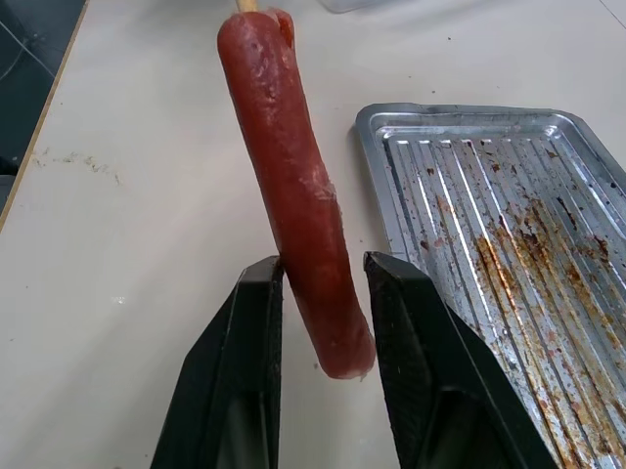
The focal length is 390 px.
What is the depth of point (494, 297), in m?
0.167
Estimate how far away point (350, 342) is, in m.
0.096
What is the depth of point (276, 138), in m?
0.081
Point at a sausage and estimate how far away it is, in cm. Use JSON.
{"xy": [255, 39], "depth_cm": 7.7}
